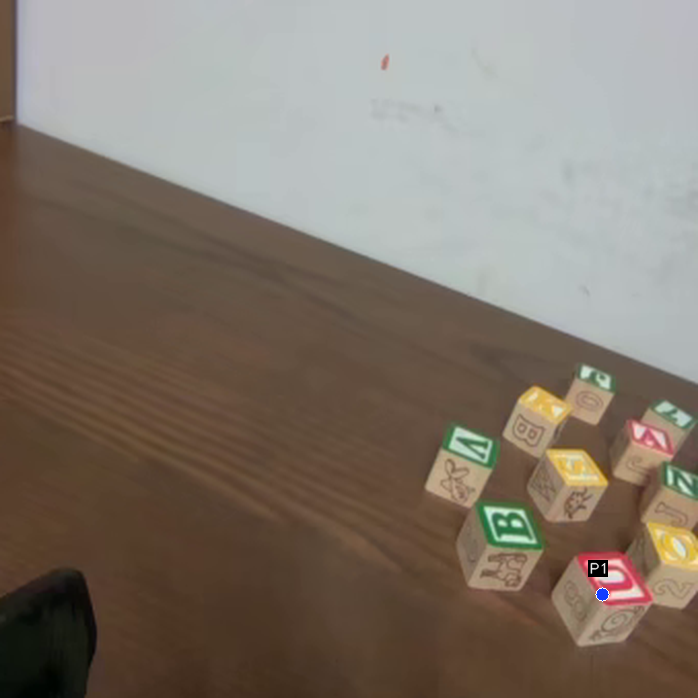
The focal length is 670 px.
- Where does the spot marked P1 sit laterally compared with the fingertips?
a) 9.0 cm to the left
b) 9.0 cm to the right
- b
